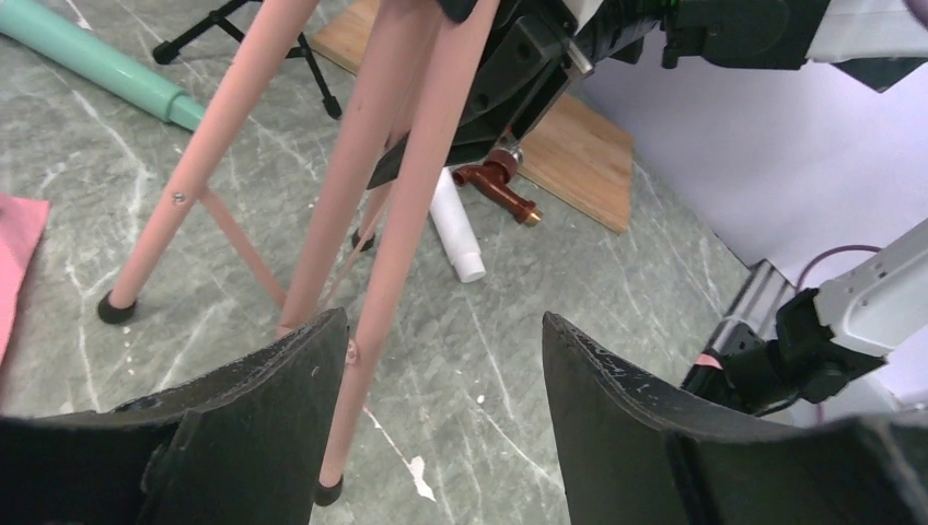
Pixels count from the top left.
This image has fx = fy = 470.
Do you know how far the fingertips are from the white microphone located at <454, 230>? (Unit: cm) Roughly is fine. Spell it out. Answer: thirty-one centimetres
